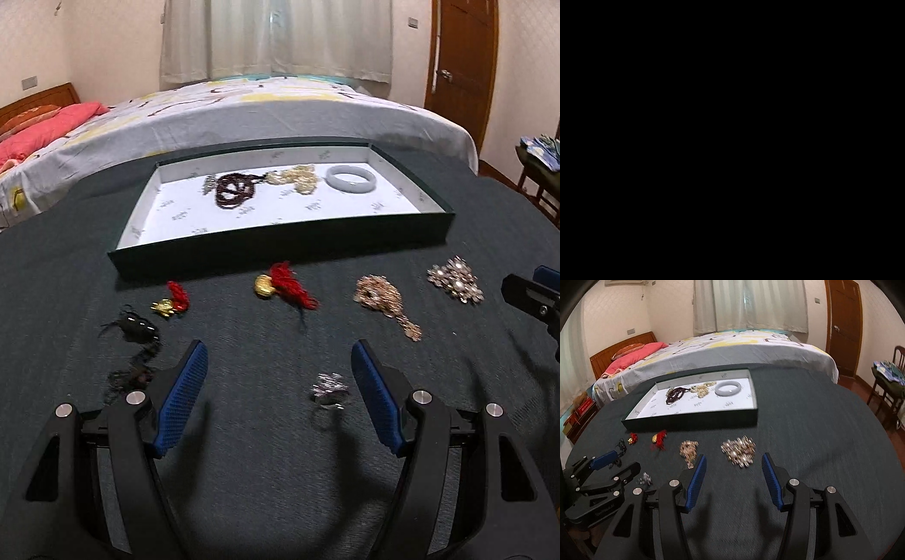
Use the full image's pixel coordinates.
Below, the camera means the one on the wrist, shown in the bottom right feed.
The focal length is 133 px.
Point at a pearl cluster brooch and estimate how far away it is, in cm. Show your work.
Location: (739, 450)
Endpoints: (728, 460), (753, 441)
Span in the image = sqrt((753 - 728)^2 + (460 - 441)^2) = 31 px
True span ≈ 4.5 cm
Depth = focal length * true span / span in the image = 133 * 4.5 / 31 = 19.3 cm
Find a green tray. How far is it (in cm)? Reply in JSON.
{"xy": [692, 420], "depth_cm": 23.2}
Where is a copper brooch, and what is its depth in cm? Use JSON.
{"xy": [689, 449], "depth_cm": 20.2}
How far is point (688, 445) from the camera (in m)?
0.209
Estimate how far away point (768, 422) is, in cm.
23.8
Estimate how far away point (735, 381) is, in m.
0.349
